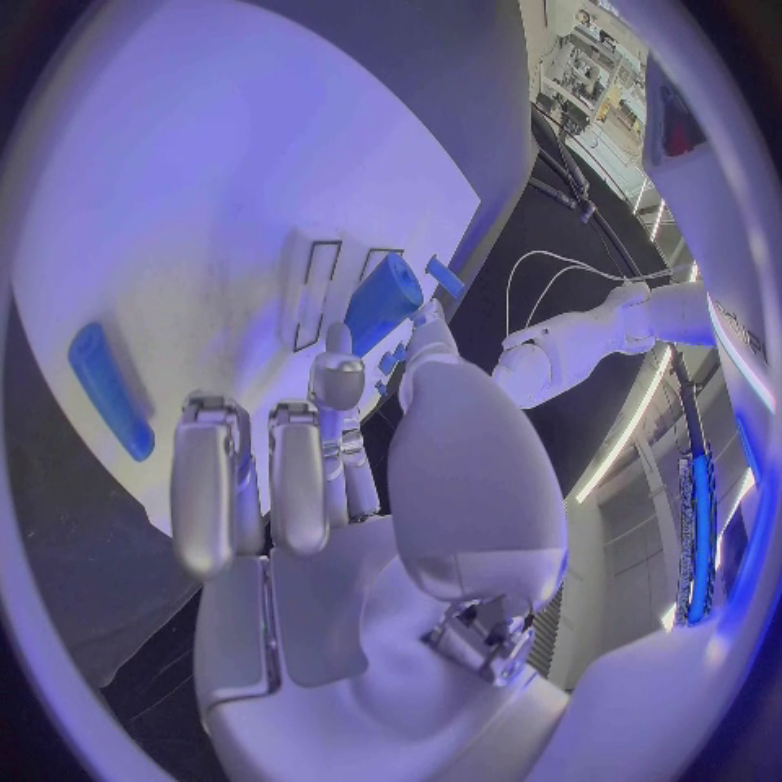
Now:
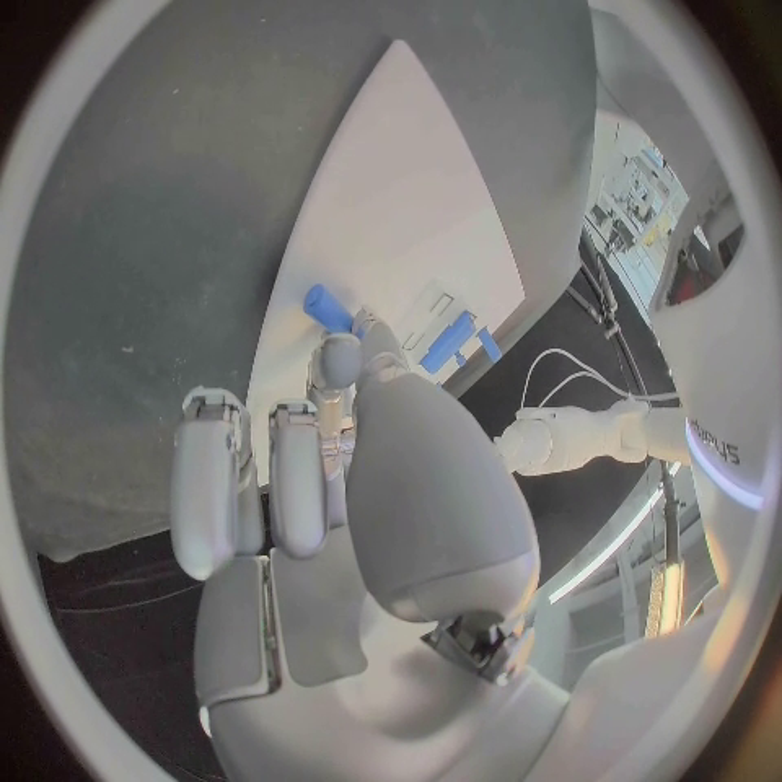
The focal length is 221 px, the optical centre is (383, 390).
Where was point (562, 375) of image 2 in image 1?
[546, 278]
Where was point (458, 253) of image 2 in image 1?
[321, 173]
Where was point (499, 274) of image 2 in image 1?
[426, 181]
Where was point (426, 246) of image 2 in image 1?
[236, 200]
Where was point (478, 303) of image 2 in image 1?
[408, 234]
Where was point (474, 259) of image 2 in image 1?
[365, 171]
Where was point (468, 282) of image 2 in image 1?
[372, 211]
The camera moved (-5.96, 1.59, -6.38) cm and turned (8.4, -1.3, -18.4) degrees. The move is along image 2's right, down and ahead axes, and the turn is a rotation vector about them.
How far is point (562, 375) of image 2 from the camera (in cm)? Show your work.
Match in image 1: (546, 278)
Lens distortion: too large to triangulate
Depth by eye ≈ 61.9 cm
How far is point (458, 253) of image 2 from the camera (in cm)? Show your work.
Match in image 1: (321, 173)
Lens distortion: too large to triangulate
Depth by eye ≈ 15.2 cm
